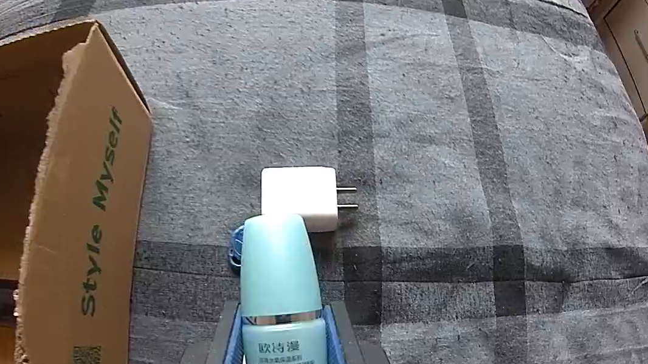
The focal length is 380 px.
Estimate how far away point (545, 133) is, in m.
0.283
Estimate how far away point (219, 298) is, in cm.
25.0
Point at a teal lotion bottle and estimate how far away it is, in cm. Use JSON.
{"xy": [284, 354], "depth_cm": 10.0}
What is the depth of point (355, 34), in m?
0.314
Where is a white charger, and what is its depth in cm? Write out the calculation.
Pixel: (301, 199)
Opposite edges: (309, 166), (309, 233)
Apparent size = 233 - 166 = 67 px
Actual size: about 4.6 cm
Depth = focal length * actual size / apparent size = 380 * 4.6 / 67 = 26.1 cm
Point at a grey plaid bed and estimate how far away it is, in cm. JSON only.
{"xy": [475, 160], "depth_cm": 27.6}
